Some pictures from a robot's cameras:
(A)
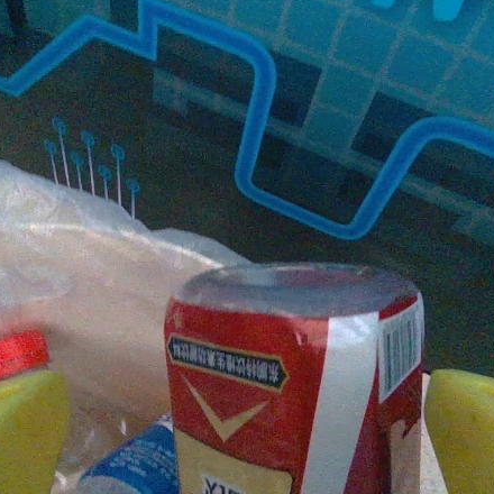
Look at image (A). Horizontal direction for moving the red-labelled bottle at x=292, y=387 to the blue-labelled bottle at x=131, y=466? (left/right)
left
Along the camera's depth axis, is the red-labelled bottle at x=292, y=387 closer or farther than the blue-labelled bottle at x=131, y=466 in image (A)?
closer
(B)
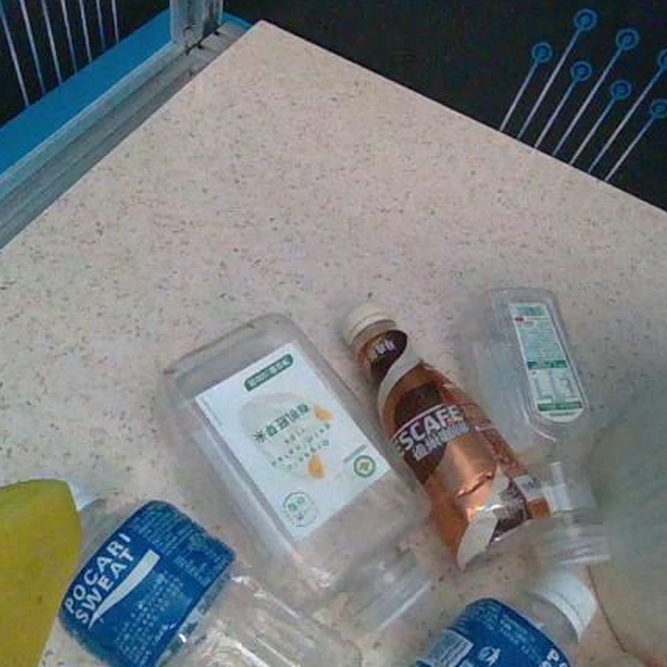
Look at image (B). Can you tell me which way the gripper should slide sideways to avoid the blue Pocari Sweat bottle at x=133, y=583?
right
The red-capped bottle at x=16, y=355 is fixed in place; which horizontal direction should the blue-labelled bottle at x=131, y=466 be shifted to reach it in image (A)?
left
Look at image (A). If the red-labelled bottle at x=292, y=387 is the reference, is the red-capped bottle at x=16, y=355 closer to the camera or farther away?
farther
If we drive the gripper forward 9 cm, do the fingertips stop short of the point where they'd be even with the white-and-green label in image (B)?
yes
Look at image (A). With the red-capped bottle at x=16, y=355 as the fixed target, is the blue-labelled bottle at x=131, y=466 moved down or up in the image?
up
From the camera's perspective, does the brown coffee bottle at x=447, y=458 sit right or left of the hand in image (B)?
right
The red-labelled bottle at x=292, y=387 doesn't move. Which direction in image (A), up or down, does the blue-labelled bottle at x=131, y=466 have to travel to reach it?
up
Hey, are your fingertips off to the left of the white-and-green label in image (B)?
no
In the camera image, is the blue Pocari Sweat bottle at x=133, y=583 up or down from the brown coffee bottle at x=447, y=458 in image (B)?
down
